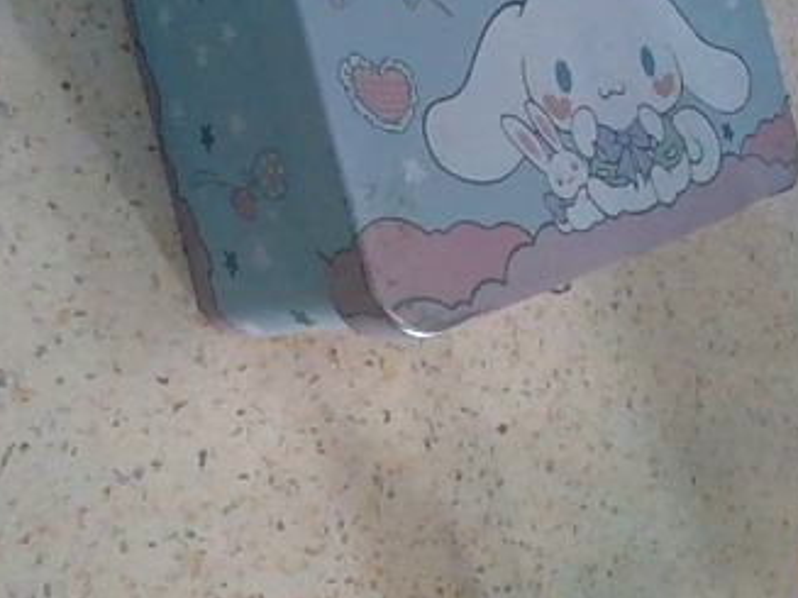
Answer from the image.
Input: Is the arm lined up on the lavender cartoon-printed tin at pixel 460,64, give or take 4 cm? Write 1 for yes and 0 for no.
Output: 1
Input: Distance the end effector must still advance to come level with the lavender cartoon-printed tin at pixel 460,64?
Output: Approx. 12.7 cm.
